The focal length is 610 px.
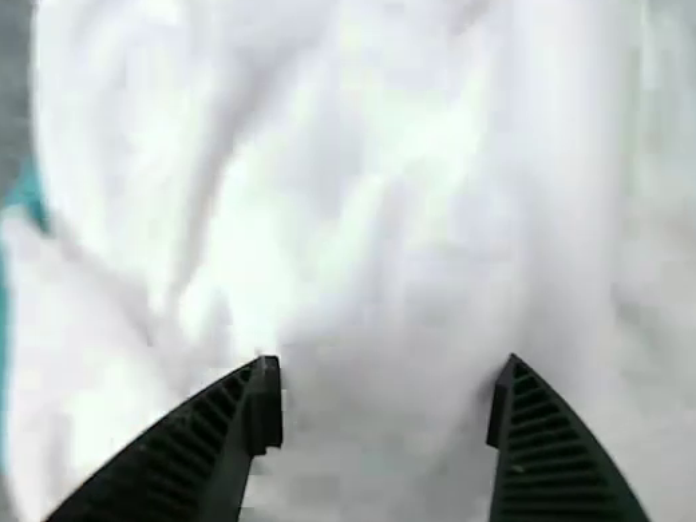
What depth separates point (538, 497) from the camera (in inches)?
3.51

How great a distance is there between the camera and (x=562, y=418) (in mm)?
107

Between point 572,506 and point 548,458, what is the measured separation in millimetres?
10

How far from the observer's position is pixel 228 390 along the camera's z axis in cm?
11.8

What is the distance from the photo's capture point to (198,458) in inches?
3.89

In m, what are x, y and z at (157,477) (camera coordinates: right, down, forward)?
(-0.030, 0.034, 0.093)

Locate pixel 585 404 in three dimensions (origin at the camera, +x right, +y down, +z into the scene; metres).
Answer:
(0.052, 0.032, 0.137)

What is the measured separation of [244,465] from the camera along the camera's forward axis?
114mm

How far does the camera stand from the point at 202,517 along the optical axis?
8.8cm

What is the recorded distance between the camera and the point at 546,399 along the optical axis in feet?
0.371

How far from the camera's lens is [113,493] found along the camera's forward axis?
89mm

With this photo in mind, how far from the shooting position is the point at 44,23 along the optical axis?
15.9cm

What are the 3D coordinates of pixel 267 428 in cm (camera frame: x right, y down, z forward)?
(-1.6, 3.4, 12.2)
